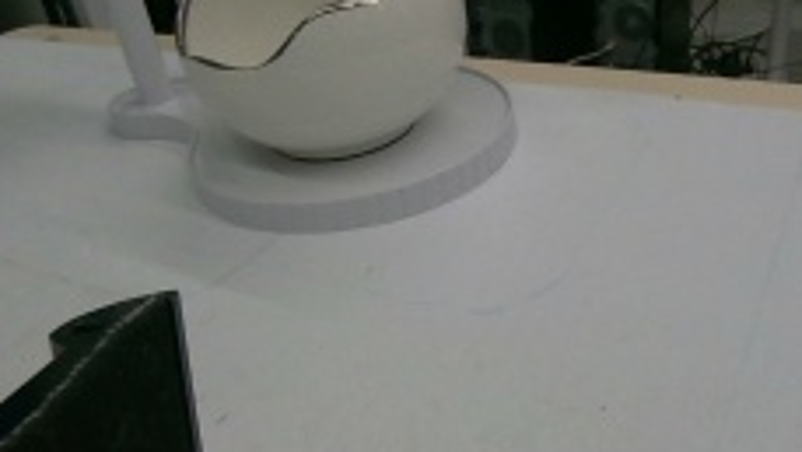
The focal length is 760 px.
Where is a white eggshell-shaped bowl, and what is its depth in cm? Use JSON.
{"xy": [327, 22], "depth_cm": 29.6}
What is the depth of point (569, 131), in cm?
39.0
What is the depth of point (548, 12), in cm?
165.7
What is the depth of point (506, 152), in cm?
37.1
